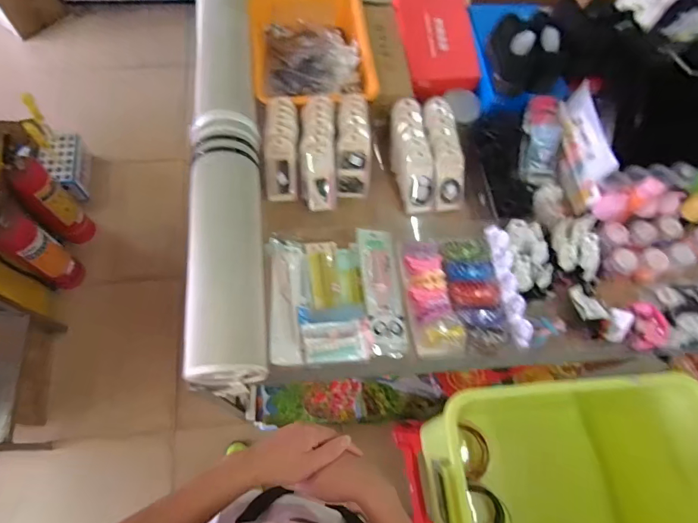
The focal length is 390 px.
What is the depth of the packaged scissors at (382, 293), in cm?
85.0
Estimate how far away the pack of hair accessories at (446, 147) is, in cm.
96.8
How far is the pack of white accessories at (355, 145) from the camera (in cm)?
93.8
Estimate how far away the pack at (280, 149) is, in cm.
92.3
